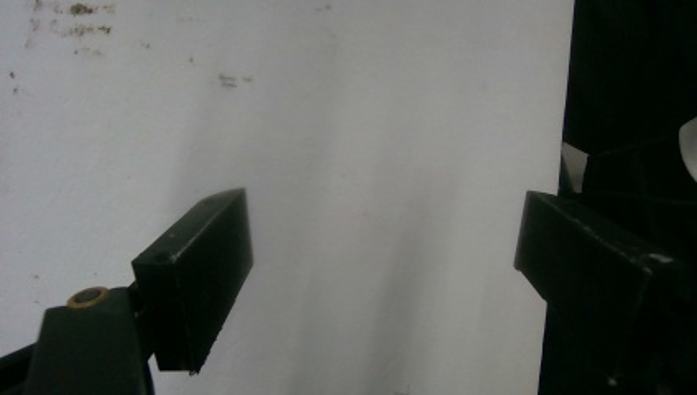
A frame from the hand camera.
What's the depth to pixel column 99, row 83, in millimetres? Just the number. 170
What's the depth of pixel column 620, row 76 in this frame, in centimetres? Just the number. 30.0
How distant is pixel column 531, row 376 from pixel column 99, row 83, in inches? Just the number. 9.7
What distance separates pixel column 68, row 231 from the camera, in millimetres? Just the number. 163
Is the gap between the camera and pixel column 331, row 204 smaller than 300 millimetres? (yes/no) yes
